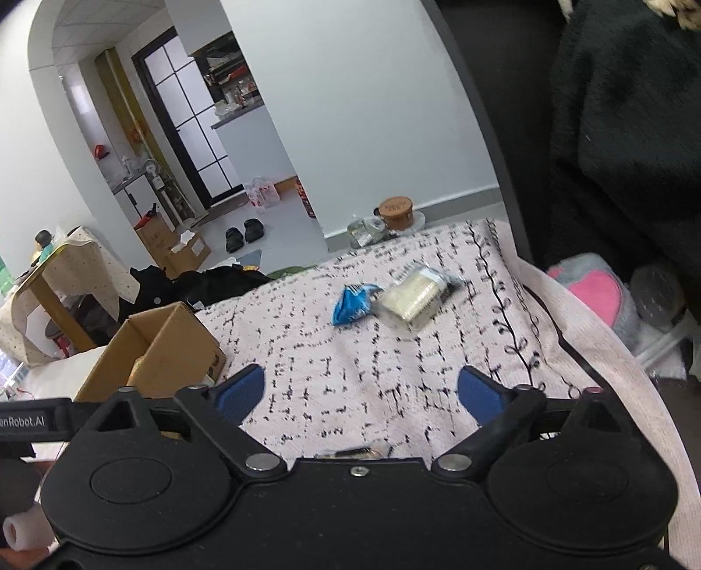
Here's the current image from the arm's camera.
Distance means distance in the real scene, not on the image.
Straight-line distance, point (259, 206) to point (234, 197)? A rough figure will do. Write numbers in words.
Eighty-nine centimetres
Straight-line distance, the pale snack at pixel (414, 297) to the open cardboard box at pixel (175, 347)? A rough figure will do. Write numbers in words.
Twenty-seven centimetres
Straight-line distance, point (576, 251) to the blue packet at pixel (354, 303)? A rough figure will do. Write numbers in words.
Twenty-three centimetres
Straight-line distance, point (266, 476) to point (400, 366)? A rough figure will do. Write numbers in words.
Twenty-four centimetres
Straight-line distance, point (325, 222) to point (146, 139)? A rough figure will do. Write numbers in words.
Two hundred sixty-two centimetres
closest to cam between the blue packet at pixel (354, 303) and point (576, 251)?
Point (576, 251)
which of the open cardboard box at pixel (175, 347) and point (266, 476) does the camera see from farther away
The open cardboard box at pixel (175, 347)
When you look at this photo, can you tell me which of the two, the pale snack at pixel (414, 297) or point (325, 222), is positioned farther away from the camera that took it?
Point (325, 222)
